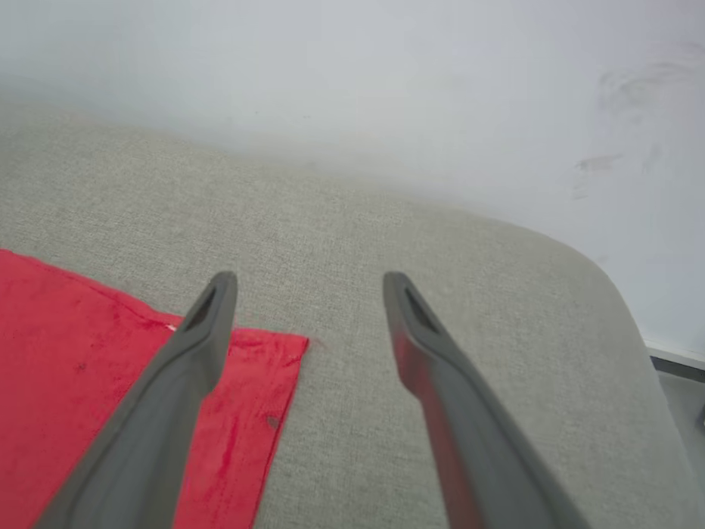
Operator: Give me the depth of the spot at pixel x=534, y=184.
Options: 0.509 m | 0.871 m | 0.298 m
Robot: 0.509 m
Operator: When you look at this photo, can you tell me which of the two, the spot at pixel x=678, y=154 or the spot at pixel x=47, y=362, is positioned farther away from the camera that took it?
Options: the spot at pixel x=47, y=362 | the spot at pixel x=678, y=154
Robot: the spot at pixel x=678, y=154
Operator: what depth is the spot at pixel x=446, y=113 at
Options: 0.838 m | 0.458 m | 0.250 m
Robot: 0.458 m
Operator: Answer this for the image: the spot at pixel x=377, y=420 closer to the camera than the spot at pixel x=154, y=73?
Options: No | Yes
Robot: Yes
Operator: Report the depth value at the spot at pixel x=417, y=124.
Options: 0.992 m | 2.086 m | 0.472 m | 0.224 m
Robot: 0.472 m
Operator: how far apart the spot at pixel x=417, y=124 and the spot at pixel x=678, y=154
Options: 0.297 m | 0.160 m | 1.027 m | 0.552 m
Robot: 0.297 m
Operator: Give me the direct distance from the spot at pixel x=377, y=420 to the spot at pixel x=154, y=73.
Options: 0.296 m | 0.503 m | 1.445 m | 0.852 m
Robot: 0.503 m
